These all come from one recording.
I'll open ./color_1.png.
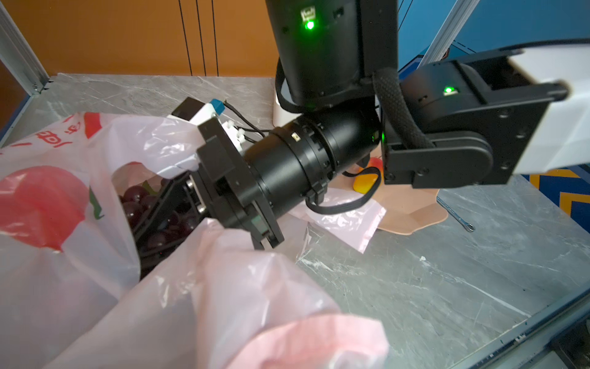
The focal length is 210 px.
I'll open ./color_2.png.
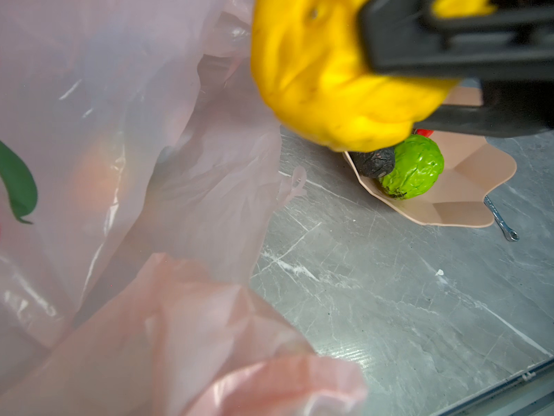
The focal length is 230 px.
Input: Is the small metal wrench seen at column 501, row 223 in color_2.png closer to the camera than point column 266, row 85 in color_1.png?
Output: Yes.
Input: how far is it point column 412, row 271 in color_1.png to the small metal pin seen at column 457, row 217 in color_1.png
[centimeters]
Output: 18.8
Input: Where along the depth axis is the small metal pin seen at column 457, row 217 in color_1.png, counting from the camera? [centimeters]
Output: 43.5
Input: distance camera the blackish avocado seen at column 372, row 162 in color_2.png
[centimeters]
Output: 24.5
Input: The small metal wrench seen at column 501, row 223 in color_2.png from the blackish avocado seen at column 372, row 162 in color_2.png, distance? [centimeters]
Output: 28.0
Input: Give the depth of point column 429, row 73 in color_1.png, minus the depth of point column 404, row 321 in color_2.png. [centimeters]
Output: -16.5
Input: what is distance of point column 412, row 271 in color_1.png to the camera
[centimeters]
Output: 34.3
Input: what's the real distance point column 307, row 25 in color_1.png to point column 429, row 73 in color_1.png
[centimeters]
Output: 7.5
